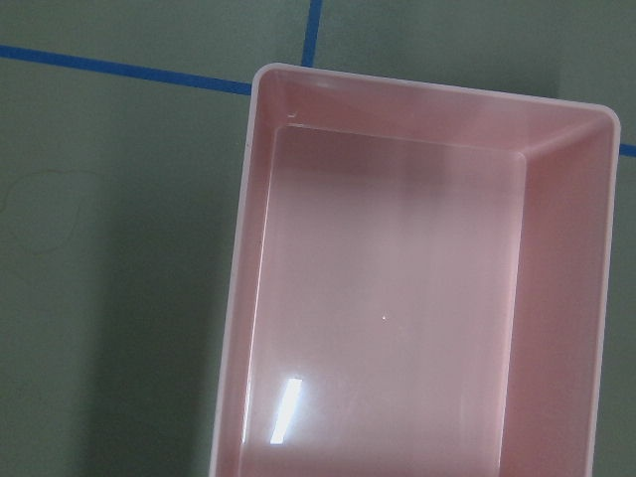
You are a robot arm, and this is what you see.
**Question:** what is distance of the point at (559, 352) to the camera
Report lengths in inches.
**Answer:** It's about 13.2 inches away.

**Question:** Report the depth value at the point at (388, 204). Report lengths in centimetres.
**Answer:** About 39.2 centimetres.

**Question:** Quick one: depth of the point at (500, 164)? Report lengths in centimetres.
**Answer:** Estimated at 39.9 centimetres.

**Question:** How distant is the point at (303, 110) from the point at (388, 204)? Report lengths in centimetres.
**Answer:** The distance is about 10.5 centimetres.

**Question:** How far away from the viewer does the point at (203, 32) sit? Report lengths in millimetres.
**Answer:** That's 391 millimetres.

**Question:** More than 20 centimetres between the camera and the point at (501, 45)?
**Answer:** yes

